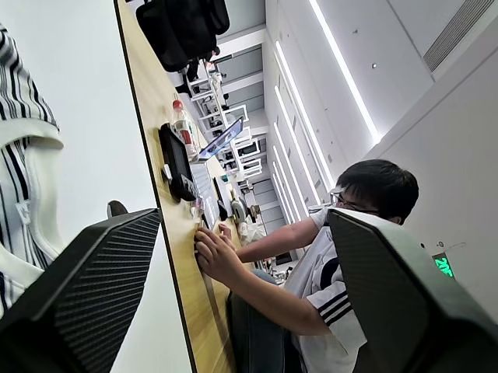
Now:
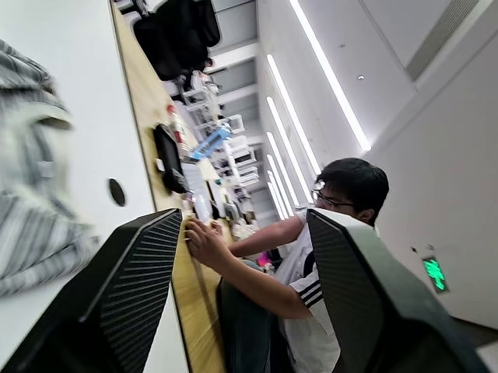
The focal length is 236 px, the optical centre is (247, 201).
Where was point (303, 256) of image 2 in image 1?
[320, 265]
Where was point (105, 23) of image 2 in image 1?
[104, 9]
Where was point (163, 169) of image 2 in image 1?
[170, 176]
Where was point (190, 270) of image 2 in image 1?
[201, 289]
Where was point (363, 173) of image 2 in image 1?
[393, 178]
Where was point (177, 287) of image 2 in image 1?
[189, 315]
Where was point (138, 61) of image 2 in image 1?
[142, 52]
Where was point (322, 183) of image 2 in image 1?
[344, 186]
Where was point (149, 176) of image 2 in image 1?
[155, 186]
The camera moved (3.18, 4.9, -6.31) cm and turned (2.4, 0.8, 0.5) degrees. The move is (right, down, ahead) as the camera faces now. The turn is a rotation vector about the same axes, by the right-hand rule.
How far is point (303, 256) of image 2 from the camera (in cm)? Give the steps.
Match in image 1: (320, 265)
Lens distortion: small
With the camera's turn undone = (320, 265) rotated by (-2.4, -0.8, -0.5) degrees = (318, 275)
Parallax in y = 275 - 256 = 19 px
Pixels from centre = 275 - 201 = 74 px
Depth = (focal length * move down - pixels from centre * move ahead) / parallax = (236 * 4.9 - 74 * (-6.31)) / 19 = (1156.4 - (-466.94)) / 19 = 1623.34 / 19 = 85.4 cm
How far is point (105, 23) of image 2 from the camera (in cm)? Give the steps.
Match in image 1: (104, 9)
Lens distortion: small
With the camera's turn undone = (104, 9) rotated by (-2.4, -0.8, -0.5) degrees = (103, 25)
Parallax in x = 103 - 105 = -2 px, too small to triangulate
Estimated depth ~ 56.3 cm
